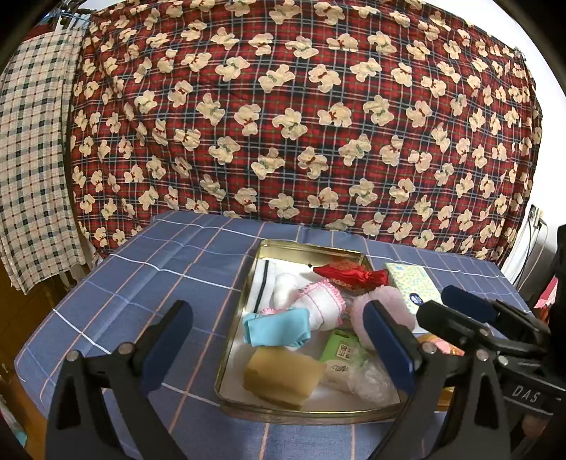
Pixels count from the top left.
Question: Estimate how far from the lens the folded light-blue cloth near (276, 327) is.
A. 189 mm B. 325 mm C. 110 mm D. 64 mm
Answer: A.

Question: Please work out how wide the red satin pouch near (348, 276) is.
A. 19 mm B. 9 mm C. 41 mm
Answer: C.

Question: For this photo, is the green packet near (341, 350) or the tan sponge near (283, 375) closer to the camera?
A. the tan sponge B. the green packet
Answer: A.

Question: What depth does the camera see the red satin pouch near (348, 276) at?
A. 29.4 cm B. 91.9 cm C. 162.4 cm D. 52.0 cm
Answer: A.

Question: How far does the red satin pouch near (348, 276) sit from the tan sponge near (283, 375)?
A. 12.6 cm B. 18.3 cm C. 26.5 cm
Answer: B.

